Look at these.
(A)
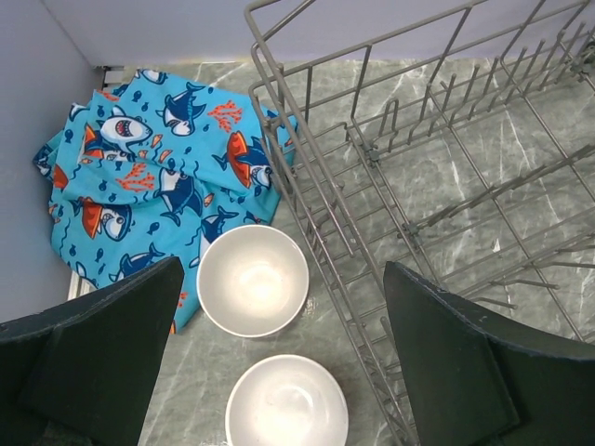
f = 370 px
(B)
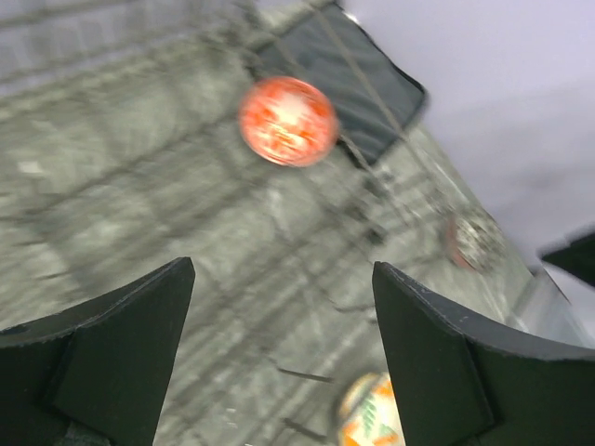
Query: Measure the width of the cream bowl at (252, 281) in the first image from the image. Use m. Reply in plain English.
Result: Something like 0.116 metres.
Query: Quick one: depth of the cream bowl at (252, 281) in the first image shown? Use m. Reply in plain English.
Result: Estimated at 0.427 metres.
